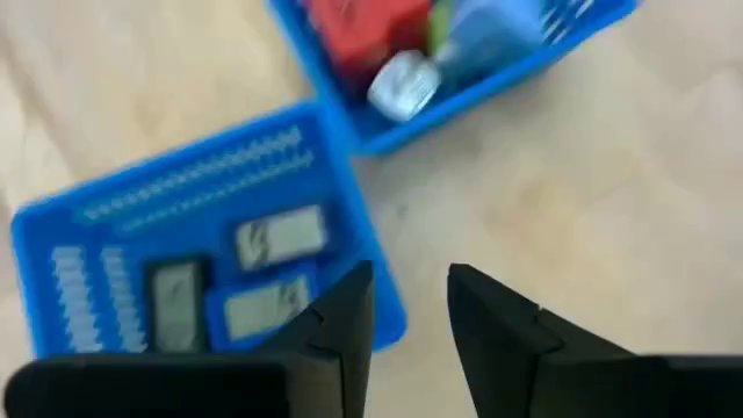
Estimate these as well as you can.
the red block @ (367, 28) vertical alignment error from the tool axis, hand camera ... 3.0 inches up
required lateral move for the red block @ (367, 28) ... Left
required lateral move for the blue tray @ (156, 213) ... Left
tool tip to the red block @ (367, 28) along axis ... 4.2 inches
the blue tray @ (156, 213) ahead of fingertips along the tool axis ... 3.9 inches
